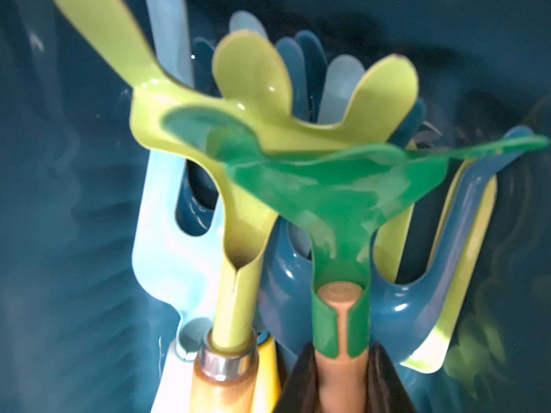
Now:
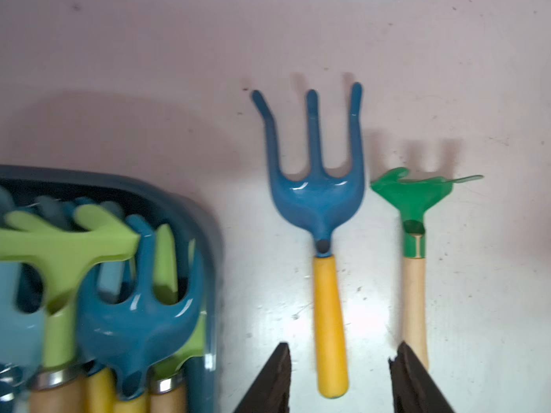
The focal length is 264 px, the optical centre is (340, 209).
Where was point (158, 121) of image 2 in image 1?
out of view
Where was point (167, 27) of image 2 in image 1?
out of view
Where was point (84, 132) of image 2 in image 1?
out of view
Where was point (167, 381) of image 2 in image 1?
hidden
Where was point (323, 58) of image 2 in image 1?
out of view
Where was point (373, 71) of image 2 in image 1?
out of view
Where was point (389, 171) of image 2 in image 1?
out of view
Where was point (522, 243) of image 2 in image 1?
out of view
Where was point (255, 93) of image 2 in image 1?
out of view
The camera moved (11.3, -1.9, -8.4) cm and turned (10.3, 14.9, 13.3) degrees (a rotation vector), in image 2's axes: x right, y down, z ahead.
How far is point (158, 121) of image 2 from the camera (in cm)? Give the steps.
In image 1: out of view, so can't triangulate
Depth by eye ≈ 18.3 cm
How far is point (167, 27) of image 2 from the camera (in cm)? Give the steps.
In image 1: out of view, so can't triangulate
Depth by eye ≈ 17.9 cm
